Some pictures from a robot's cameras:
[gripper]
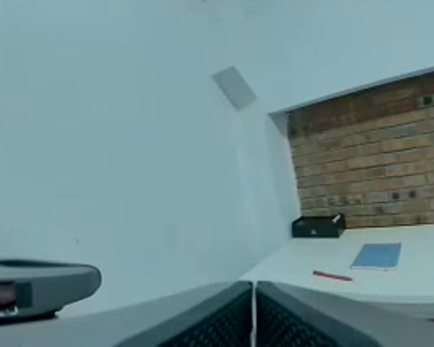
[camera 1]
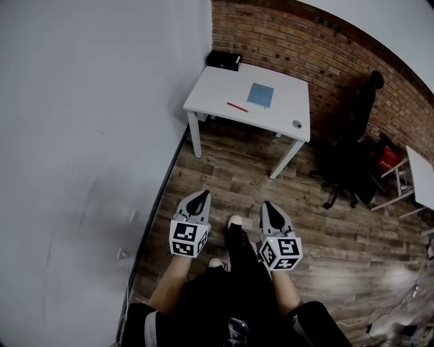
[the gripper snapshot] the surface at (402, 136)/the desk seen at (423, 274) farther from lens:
surface at (402, 136)
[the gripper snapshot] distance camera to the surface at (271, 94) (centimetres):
117.4
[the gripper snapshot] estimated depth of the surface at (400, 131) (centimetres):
89.8
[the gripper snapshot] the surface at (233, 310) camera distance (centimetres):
9.1
